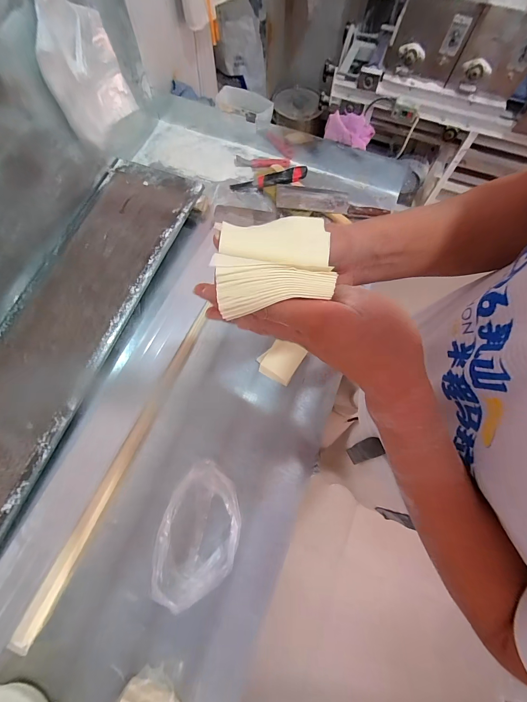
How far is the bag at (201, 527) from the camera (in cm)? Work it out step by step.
Opposite edges: (213, 461), (174, 614)
True size ≈ 29.4 cm
Size in pixels = √((213 - 174)² + (614 - 461)²) = 158 px
Focal length ≈ 290 px
Distance from the camera = focal length · true size / size in pixels = 290 · 29.4 / 158 = 54.0 cm
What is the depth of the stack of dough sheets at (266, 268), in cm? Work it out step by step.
Opposite edges: (214, 275), (337, 275)
True size ≈ 9.9 cm
Size in pixels = 337 - 214 = 123 px
Distance from the camera = focal length · true size / size in pixels = 290 · 9.9 / 123 = 23.3 cm
